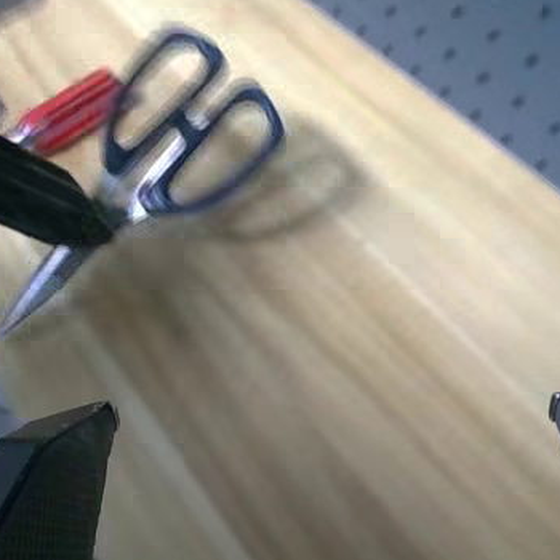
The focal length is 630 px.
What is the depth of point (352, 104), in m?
0.346
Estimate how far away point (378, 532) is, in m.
0.250
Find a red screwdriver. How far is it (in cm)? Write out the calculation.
Position in the image: (68, 109)
Endpoints: (56, 95), (82, 138)
Size in the image = sqrt((82 - 56)^2 + (138 - 95)^2) = 50 px
Real size ≈ 2.7 cm
Depth = focal length * real size / size in the image = 630 * 2.7 / 50 = 34.0 cm
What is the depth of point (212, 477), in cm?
26.8
